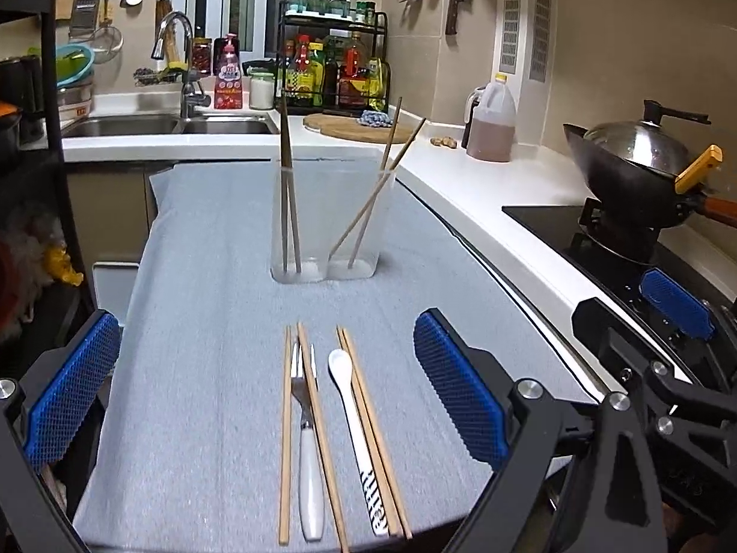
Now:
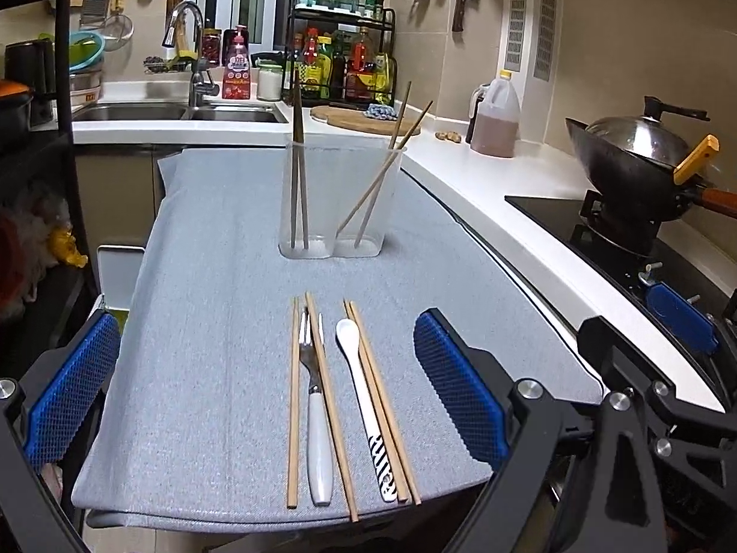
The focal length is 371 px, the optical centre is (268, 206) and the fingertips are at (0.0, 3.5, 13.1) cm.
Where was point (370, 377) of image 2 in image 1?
[362, 410]
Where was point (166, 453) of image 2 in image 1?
[160, 492]
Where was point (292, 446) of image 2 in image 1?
[284, 482]
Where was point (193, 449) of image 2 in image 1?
[186, 488]
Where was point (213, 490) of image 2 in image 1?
[207, 527]
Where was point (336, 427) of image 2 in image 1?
[328, 462]
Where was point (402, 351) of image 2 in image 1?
[396, 381]
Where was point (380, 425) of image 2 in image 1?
[373, 460]
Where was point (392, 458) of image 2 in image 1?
[384, 493]
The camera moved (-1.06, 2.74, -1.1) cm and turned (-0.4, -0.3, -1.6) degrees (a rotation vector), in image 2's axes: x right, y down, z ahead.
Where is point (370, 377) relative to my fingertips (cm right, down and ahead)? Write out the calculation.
Match in image 1: (362, 410)
Lens distortion: too large to triangulate
Depth ≈ 29.2 cm
Right of the camera ≈ 8.9 cm
Down from the camera ≈ 14.9 cm
Offset = (right, down, depth) - fingertips = (8.9, 14.9, 29.2) - (0.0, 3.5, 13.1) = (8.9, 11.4, 16.1) cm
Would closing now pinch that exact spot? no
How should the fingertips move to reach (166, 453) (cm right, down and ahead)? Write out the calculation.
Match in image 1: (160, 492)
Lens distortion: too large to triangulate
Depth ≈ 21.3 cm
Right of the camera ≈ -7.3 cm
Down from the camera ≈ 17.5 cm
Offset = (right, down, depth) - fingertips = (-7.3, 17.5, 21.3) - (0.0, 3.5, 13.1) = (-7.3, 14.0, 8.2) cm
Would closing now pinch that exact spot? no
